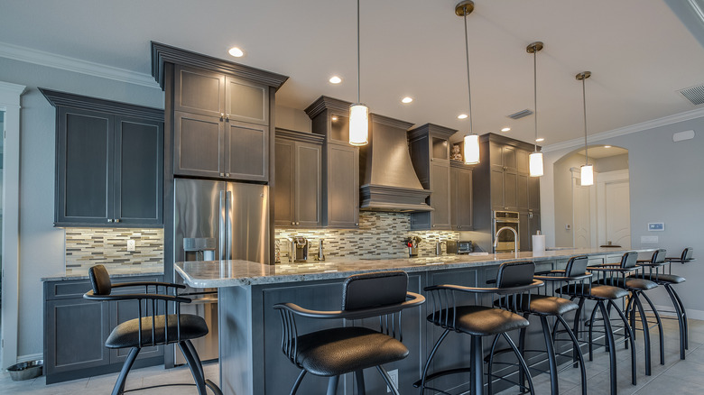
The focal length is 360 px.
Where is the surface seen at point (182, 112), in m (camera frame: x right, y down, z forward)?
(-1.47, -0.74, 3.11)

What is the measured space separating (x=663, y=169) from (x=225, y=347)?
6203mm

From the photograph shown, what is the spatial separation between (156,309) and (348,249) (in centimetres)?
265

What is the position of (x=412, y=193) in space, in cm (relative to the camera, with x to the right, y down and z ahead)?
(84, -6, 491)

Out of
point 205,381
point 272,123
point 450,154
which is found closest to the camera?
point 205,381

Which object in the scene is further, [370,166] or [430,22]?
[370,166]

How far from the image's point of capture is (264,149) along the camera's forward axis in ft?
11.5

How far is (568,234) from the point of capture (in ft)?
22.0

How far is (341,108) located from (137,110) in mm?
2156

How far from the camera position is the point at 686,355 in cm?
334

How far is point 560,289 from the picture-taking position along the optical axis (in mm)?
2738

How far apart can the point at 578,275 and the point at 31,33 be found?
4462mm

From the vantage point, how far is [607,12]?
2.63 meters

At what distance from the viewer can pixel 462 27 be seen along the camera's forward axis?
279 centimetres

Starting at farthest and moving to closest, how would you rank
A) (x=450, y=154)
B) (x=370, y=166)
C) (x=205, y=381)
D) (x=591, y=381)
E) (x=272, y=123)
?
1. (x=450, y=154)
2. (x=370, y=166)
3. (x=272, y=123)
4. (x=591, y=381)
5. (x=205, y=381)

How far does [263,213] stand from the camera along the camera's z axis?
3.44 metres

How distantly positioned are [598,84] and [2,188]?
583 cm

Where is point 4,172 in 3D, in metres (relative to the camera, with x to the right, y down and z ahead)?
(-2.95, -0.21, 3.04)

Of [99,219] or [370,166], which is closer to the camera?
[99,219]

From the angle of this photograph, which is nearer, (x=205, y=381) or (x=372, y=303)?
(x=372, y=303)

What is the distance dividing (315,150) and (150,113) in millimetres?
1725

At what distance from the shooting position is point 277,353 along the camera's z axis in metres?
1.61

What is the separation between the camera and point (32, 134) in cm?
315
